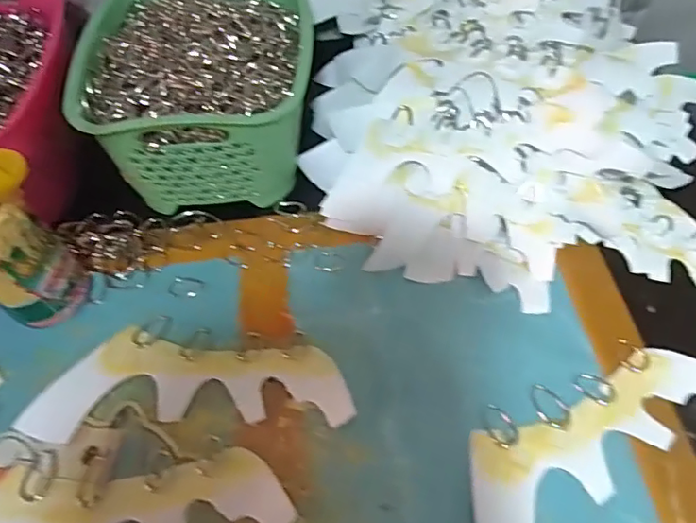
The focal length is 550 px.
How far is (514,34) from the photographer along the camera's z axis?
517mm

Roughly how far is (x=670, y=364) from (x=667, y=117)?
26.7cm

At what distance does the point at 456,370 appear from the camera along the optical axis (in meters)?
0.42

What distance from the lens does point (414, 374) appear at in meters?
0.42

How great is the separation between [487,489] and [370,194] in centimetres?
24.1

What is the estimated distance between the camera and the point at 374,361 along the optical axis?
0.43 meters

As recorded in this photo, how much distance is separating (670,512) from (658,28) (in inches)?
24.12

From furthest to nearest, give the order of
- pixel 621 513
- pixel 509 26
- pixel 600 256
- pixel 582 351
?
pixel 509 26, pixel 600 256, pixel 582 351, pixel 621 513

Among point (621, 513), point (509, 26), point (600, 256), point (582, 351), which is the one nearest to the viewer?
point (621, 513)

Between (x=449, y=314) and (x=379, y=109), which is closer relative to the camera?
(x=449, y=314)

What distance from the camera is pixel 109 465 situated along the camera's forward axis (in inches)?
15.63

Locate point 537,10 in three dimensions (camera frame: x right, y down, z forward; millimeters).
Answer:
(188, -249, 520)

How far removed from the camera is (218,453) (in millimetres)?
399

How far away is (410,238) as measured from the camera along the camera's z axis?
47.0cm

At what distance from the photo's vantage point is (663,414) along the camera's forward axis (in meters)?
0.40

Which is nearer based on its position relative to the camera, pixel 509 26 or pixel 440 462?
pixel 440 462

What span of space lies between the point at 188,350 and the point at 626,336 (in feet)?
1.12

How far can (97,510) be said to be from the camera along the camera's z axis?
38.1 centimetres

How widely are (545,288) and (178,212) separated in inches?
13.13

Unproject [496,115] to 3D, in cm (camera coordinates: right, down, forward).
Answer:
(13.2, -13.0, 47.4)

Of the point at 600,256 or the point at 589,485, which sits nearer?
the point at 589,485

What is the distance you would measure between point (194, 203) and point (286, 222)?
86 mm

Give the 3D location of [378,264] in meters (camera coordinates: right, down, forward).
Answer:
(0.027, 0.001, 0.469)
